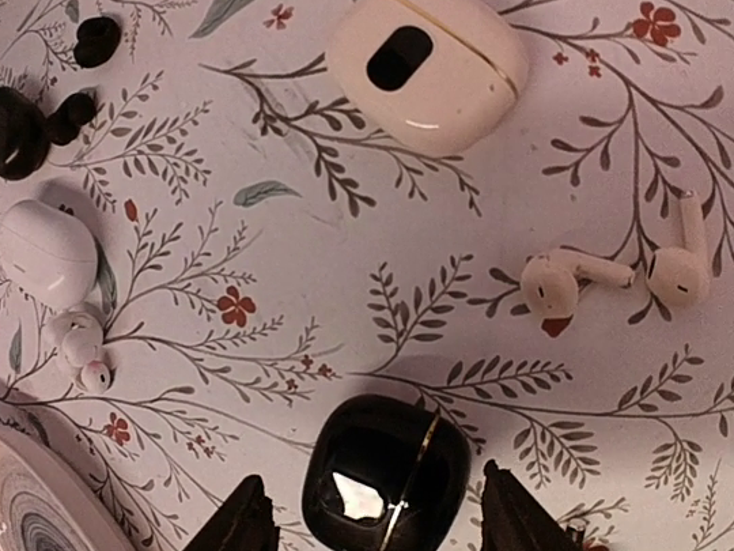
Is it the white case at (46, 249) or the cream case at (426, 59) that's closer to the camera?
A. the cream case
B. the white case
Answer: A. the cream case
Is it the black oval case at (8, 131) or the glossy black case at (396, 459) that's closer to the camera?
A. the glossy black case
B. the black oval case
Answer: A. the glossy black case
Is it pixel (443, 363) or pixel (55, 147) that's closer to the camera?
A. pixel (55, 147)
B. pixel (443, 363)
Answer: B. pixel (443, 363)
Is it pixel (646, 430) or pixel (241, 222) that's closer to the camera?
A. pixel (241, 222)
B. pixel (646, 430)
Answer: B. pixel (646, 430)
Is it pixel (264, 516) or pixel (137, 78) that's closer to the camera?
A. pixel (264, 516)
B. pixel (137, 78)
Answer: A. pixel (264, 516)
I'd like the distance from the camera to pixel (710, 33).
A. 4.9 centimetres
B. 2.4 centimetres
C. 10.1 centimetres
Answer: C. 10.1 centimetres
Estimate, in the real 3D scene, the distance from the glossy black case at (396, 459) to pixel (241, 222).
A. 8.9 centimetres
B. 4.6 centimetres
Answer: A. 8.9 centimetres
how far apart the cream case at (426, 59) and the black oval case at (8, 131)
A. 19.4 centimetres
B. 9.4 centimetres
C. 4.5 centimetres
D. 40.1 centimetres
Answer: A. 19.4 centimetres
